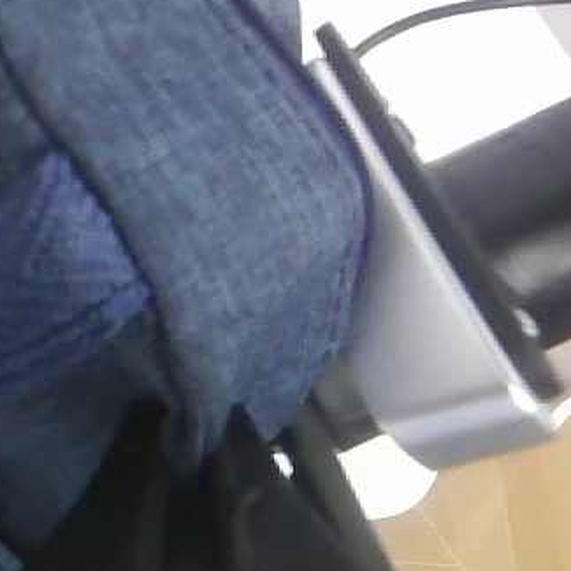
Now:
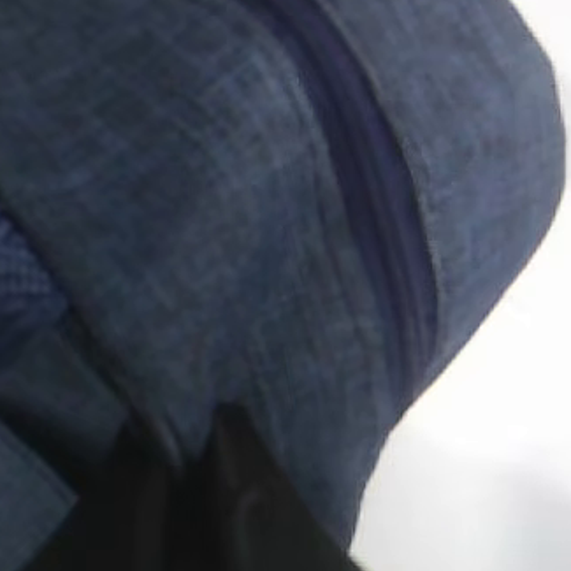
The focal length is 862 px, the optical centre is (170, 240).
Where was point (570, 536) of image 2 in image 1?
hidden
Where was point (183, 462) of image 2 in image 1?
on the gripper
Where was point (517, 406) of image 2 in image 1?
hidden
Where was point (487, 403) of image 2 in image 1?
hidden
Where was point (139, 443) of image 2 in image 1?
on the gripper
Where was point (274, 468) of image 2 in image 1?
on the gripper
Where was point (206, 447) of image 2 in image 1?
on the gripper
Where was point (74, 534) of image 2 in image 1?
on the gripper
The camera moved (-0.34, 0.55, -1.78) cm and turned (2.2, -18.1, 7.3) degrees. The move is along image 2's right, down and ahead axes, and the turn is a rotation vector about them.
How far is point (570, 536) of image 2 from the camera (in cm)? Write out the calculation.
Same point in image 1: hidden, so can't triangulate
Depth by eye ≈ 32.1 cm
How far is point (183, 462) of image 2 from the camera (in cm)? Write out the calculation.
Same point in image 1: it moves with the camera, so can't triangulate
Depth by eye ≈ 10.2 cm
